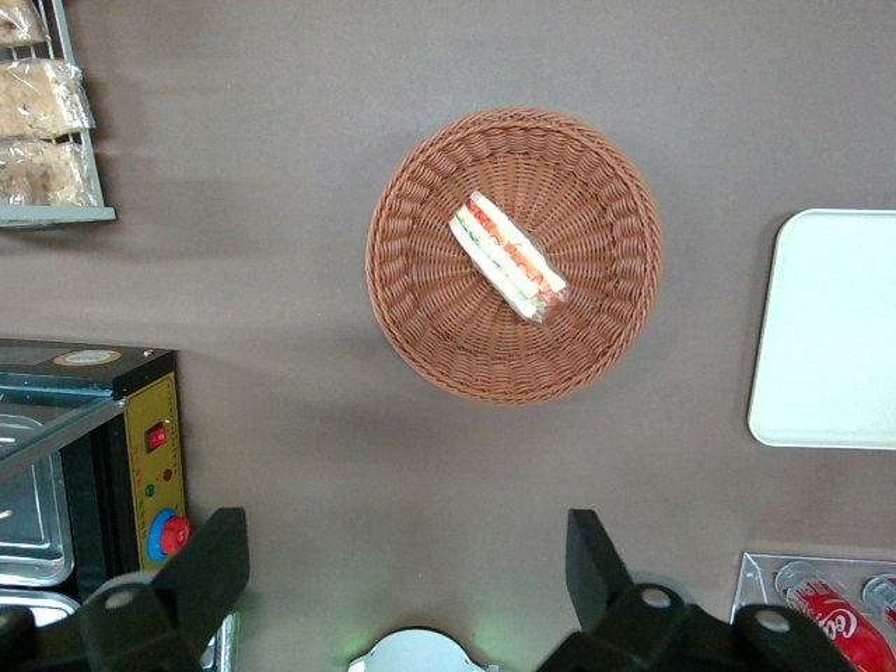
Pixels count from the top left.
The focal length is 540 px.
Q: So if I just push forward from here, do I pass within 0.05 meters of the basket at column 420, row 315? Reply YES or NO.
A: YES
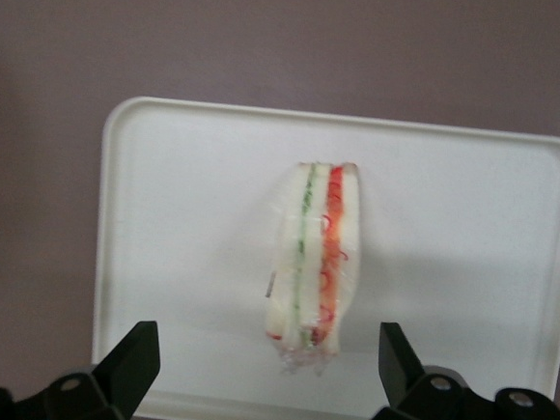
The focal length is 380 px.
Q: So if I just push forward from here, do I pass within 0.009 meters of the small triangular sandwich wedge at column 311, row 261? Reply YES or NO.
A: NO
